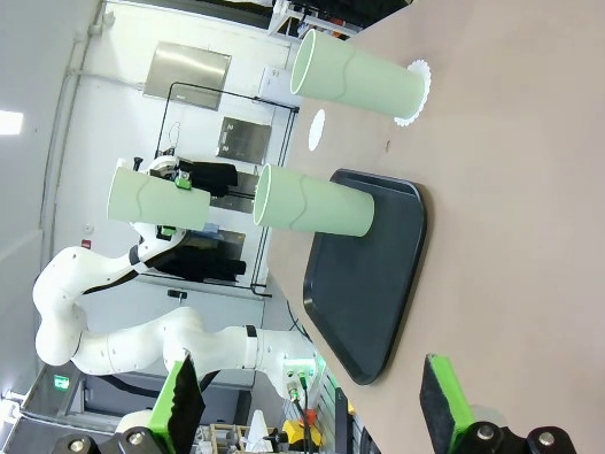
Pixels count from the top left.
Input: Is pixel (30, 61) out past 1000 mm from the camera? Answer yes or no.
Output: Yes.
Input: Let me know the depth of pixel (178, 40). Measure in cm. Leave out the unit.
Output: 391.5
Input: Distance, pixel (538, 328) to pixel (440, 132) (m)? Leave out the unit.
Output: 0.260
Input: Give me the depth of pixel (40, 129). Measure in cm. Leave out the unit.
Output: 314.8
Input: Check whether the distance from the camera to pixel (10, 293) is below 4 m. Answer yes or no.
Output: Yes.
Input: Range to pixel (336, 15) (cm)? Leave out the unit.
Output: 231.4
